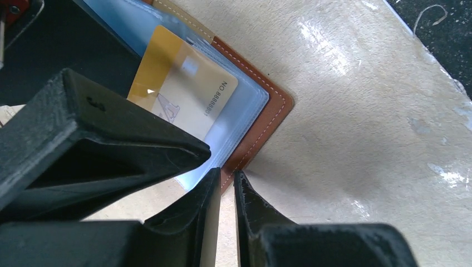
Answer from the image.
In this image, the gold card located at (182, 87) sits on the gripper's left.
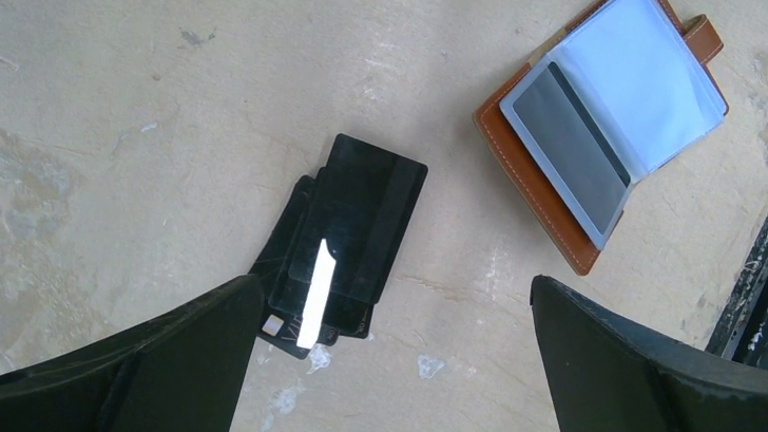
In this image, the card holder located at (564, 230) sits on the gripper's right.
